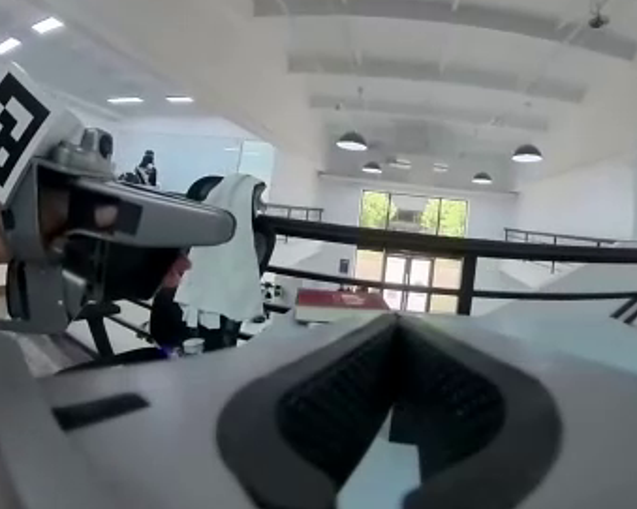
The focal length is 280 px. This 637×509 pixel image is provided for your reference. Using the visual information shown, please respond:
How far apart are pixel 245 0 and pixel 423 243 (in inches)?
156.04

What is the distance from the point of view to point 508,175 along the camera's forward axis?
19.189 feet

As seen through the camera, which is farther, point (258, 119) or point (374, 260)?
point (374, 260)

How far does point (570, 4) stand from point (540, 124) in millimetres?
3360

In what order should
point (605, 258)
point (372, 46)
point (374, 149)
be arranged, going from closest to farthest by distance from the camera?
point (605, 258) → point (372, 46) → point (374, 149)

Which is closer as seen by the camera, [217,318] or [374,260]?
[217,318]

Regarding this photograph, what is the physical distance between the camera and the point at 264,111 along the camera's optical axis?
4.47m

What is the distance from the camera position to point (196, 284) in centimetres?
102.6

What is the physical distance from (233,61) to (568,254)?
4418 millimetres

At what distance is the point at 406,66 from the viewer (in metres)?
3.88

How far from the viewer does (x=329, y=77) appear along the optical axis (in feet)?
15.05

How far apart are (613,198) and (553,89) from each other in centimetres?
225.4

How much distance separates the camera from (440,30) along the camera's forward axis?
281.6 centimetres

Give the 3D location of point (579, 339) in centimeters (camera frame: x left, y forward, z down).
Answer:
(-78.2, 67.0, 32.8)

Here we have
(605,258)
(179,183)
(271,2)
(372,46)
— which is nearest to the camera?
(605,258)

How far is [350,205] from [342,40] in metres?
3.89

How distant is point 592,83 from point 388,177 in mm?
4928

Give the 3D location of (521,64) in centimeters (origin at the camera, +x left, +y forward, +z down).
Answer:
(-304.5, 296.7, -289.6)

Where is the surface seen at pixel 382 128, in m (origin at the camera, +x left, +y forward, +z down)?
(-1.349, 5.889, -2.824)

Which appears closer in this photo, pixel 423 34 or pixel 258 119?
pixel 423 34

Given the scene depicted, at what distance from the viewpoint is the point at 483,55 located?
10.098 feet

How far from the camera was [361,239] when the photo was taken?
116.7 cm

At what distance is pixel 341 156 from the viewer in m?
6.66
